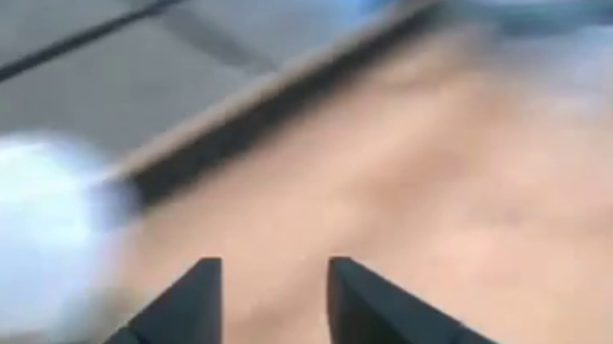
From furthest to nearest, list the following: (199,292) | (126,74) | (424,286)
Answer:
(126,74), (424,286), (199,292)

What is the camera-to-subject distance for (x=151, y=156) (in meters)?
0.324

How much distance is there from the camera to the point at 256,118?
35.6 cm

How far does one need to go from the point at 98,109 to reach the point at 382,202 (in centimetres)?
151.6

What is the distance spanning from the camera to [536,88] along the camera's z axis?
0.449 meters

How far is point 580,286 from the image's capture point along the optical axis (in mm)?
321

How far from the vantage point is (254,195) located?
33.7 centimetres

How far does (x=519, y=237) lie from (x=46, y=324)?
280 millimetres

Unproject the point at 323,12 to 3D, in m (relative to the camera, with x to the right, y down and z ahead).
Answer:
(0.056, -0.625, 2.190)

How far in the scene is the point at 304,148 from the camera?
372 millimetres

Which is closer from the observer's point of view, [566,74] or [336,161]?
[336,161]

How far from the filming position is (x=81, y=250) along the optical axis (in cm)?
13.6

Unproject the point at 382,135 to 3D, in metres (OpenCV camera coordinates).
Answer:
(0.050, -0.025, 0.390)

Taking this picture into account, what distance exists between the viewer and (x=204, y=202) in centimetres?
32.8

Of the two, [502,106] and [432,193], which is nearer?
[432,193]

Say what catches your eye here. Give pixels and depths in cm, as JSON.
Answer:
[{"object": "bulb", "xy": [7, 235], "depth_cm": 13.2}]

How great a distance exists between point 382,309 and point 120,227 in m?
0.249

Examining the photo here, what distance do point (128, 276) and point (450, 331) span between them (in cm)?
24.1
